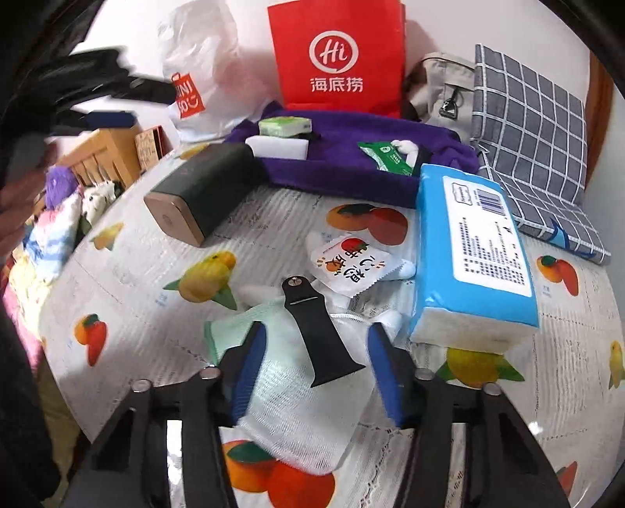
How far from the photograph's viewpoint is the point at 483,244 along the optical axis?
0.448ft

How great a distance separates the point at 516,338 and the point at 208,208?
0.293 metres

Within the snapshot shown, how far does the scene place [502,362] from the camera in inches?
5.40

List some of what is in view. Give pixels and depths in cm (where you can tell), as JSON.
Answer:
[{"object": "pale green mesh cloth", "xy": [297, 410]}, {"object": "black strap", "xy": [320, 336], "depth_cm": 14.2}, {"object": "small sachet", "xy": [349, 265], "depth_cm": 18.5}, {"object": "blue tissue pack", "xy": [472, 250], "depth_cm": 13.5}]

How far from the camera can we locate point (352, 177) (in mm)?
245

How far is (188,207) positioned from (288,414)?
197 millimetres

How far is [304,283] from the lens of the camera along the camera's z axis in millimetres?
179

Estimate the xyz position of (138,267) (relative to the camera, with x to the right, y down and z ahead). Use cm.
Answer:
(-21.2, 0.1, 22.9)

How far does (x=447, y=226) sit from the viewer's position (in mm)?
149

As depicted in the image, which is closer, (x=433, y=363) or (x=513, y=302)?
(x=513, y=302)

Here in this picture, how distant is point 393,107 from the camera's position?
13.35 inches

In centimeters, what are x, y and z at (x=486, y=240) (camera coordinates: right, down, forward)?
(11.8, -1.8, 13.8)

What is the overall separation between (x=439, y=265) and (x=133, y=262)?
31.9cm

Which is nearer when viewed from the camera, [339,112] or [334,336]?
[334,336]

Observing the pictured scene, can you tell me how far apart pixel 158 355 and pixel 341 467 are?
16.8 cm

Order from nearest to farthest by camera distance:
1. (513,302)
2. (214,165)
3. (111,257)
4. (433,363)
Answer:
(513,302) < (433,363) < (214,165) < (111,257)

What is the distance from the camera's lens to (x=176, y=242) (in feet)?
0.812

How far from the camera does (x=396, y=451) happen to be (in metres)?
0.114
